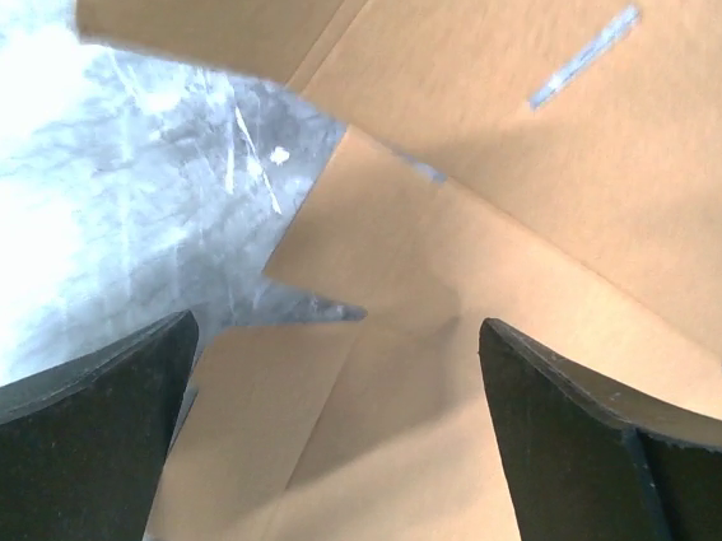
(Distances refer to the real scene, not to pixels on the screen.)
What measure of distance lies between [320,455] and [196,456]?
41 millimetres

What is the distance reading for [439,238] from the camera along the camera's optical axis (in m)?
0.161

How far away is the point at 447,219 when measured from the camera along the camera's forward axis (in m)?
0.159

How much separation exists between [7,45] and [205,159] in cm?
6.5

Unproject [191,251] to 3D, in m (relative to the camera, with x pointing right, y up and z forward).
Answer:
(-0.058, 0.006, 0.168)

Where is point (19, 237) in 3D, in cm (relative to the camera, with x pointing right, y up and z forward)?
(-10.3, 1.0, 14.7)

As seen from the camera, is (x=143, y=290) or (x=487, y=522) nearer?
(x=143, y=290)

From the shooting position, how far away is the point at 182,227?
0.549ft

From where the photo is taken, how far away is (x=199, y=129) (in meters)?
0.170

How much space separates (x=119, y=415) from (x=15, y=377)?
68mm

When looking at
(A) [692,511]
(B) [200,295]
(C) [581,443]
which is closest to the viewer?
(A) [692,511]

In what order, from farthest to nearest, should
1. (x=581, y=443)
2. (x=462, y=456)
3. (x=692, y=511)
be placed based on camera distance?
(x=462, y=456) → (x=581, y=443) → (x=692, y=511)

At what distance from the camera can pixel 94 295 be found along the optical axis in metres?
0.156

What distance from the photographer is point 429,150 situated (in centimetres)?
14.8

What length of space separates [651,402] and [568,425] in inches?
0.56

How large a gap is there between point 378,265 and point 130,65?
0.104 meters

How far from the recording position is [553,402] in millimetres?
94

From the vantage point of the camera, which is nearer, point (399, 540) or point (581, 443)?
point (581, 443)

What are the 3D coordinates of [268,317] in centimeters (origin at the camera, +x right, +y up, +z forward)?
(-3.4, -1.7, 17.9)

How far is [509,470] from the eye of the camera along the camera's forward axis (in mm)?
121

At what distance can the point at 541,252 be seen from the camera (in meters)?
0.174

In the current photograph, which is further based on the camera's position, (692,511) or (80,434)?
(80,434)

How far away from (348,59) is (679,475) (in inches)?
4.52
